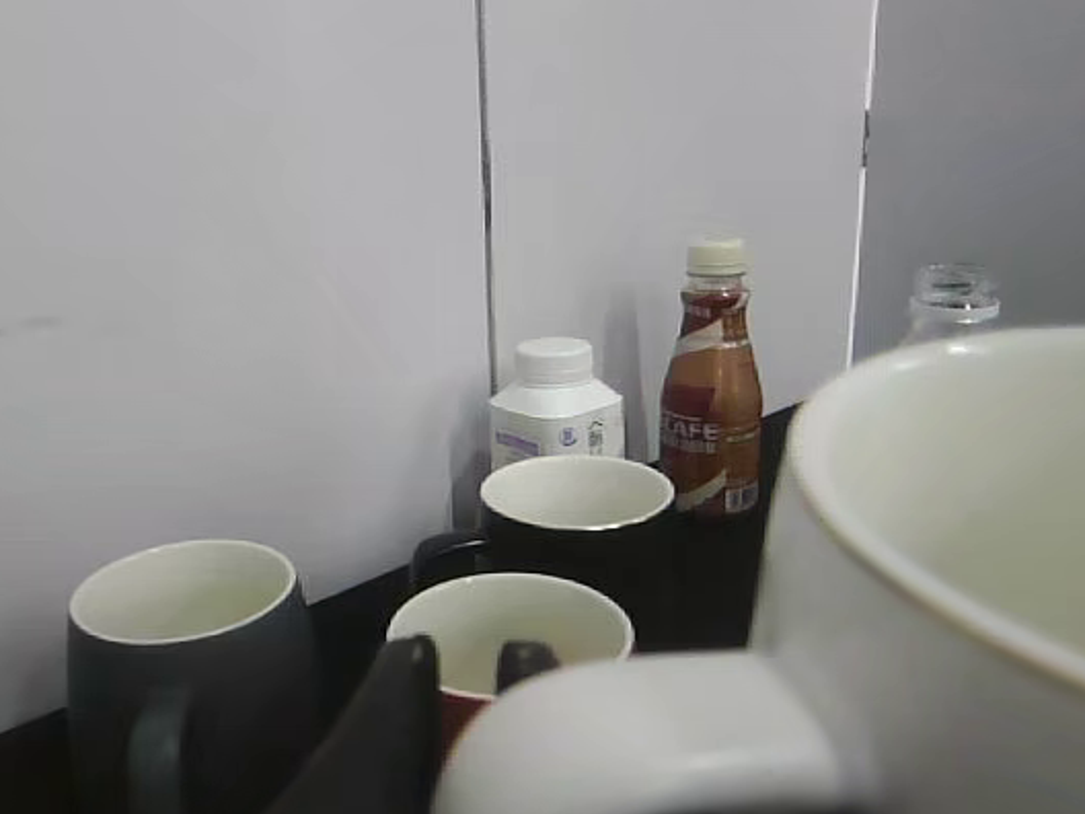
Operator: If the photo were cut vertically halfway between the bottle at (714, 389) and the cup, would the bottle at (714, 389) be on the right or left piece?
A: left
B: right
Robot: B
Operator: Was the camera aimed too far left to have the cup centred?
A: no
B: yes
Robot: A
Operator: Moving straight at a fixed speed, which of the bottle at (714, 389) or the cup would take the camera fewer seconds to touch?
A: the cup
B: the bottle
Robot: A
Operator: If the cup is ranked as less distant from the camera than the bottle at (714, 389), is that ranking correct or wrong?
A: wrong
B: correct
Robot: B
